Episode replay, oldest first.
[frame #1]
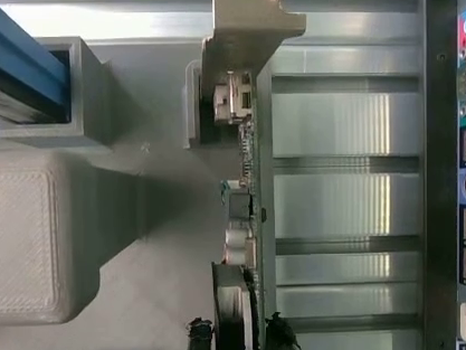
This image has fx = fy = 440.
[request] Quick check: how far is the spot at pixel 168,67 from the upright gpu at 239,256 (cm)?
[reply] around 10.9 cm
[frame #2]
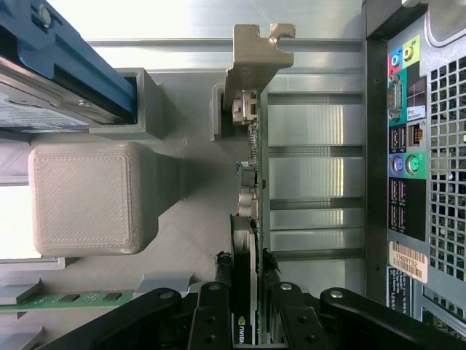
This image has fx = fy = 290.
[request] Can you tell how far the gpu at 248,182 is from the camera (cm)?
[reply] around 14.1 cm
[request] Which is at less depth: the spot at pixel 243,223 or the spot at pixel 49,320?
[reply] the spot at pixel 243,223
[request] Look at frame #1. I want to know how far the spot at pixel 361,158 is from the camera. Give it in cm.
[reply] around 22.1 cm
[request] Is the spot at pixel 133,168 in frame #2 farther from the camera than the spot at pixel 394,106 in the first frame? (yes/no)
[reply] no
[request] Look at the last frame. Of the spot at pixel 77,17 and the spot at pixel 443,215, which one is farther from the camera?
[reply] the spot at pixel 77,17
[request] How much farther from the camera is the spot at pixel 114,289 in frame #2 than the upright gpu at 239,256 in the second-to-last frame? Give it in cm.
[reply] 6.8 cm
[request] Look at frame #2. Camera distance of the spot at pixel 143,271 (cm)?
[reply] around 21.2 cm
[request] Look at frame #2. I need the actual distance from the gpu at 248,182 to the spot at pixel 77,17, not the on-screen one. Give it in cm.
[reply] around 18.5 cm
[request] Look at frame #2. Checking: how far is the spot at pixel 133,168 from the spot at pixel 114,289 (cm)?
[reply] around 17.6 cm
